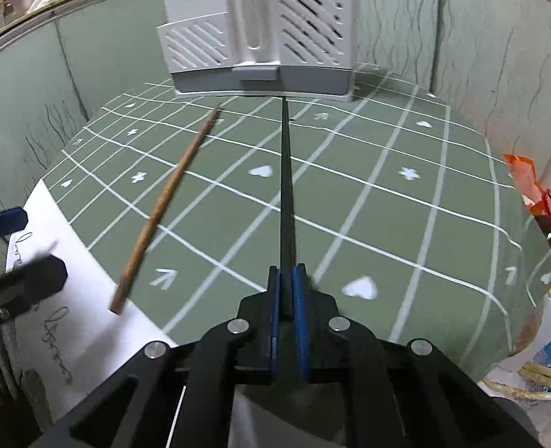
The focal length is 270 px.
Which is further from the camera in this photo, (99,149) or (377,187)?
(99,149)

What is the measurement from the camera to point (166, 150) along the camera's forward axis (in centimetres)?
23.0

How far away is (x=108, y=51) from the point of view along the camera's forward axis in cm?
59.3

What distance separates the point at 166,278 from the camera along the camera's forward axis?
0.141 metres

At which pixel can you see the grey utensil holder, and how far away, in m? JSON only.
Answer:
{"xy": [260, 21], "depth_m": 0.221}

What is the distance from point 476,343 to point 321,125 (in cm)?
21.4

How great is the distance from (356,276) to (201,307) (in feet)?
0.268

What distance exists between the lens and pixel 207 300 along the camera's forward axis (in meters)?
0.131

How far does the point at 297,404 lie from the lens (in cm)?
9.3

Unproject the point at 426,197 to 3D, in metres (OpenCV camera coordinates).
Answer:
(0.104, -0.018, 0.161)

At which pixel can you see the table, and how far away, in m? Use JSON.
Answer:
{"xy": [416, 216], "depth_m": 0.152}

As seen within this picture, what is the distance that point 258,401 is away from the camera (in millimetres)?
95

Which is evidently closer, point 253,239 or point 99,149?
point 253,239

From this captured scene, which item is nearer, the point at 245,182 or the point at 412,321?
the point at 412,321

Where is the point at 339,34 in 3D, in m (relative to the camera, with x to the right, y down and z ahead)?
(0.062, -0.188, 0.210)

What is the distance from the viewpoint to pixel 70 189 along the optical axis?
215mm

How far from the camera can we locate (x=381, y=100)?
26.9cm

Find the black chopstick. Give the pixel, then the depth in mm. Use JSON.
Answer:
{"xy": [285, 176], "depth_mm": 187}

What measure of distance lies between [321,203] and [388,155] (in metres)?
0.079

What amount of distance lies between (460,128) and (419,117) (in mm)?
49
